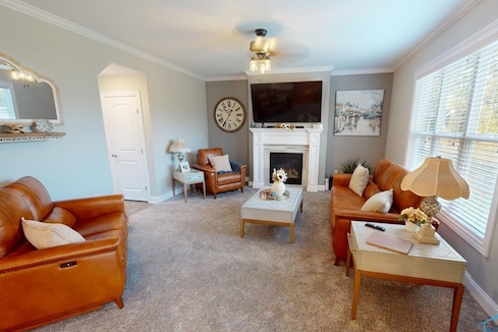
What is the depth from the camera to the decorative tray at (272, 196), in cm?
327.1
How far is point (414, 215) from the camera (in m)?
1.73
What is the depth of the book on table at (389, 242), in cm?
167.9
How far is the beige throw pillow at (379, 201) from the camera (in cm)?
234.4
